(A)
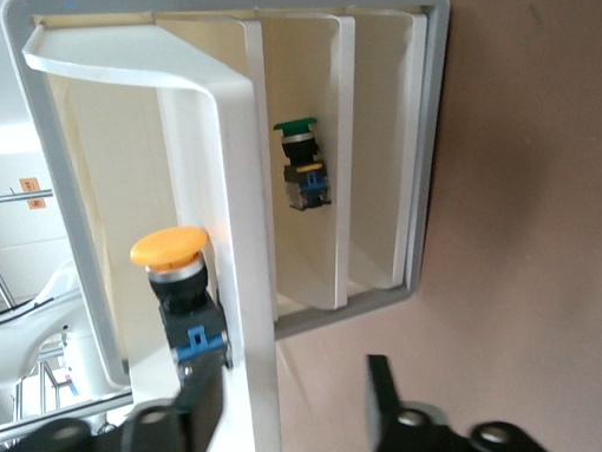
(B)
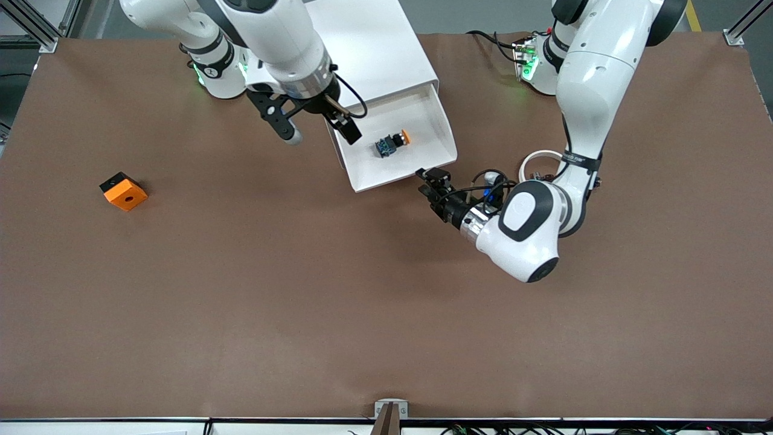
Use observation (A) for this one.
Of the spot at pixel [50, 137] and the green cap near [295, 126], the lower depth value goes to the spot at pixel [50, 137].
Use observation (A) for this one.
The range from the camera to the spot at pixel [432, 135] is 0.380 m.
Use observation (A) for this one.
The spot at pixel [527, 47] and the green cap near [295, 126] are 0.183 m apart.
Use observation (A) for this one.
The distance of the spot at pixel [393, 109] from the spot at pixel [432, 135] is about 0.040 m.
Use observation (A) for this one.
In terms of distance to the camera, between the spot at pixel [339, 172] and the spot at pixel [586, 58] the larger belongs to the spot at pixel [339, 172].
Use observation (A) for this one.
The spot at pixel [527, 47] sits 0.284 m from the camera.
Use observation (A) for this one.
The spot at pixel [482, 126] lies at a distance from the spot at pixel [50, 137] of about 0.289 m.
